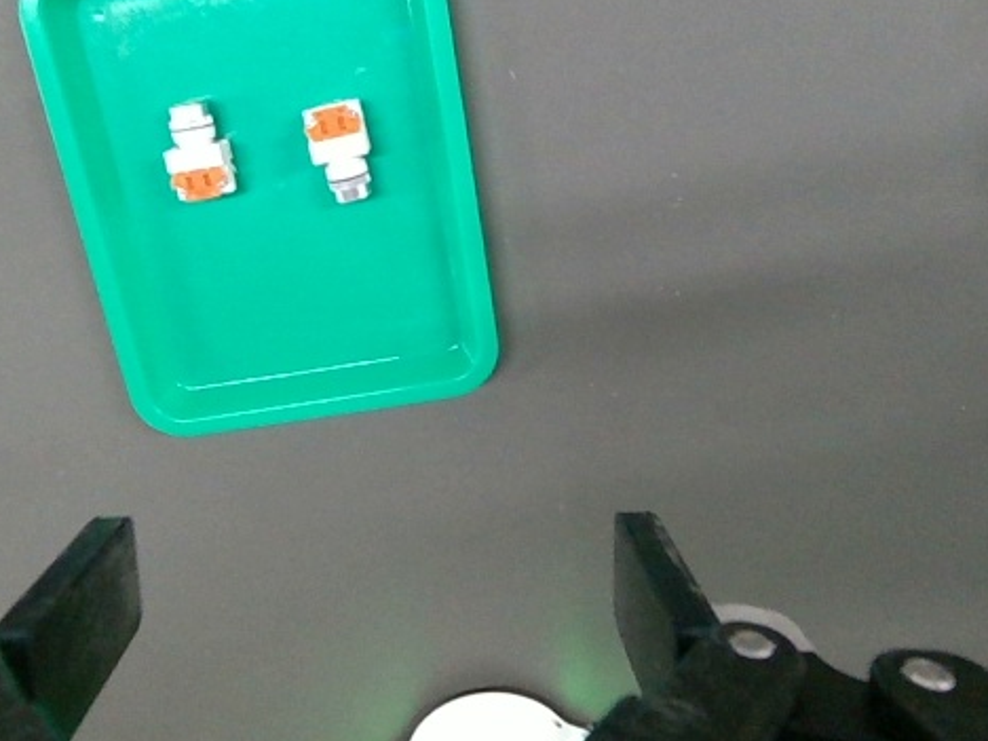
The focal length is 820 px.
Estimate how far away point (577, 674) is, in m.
0.686
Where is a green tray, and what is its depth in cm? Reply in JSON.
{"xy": [271, 302], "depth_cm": 58.8}
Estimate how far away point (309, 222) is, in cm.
57.1
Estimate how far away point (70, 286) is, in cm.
58.4
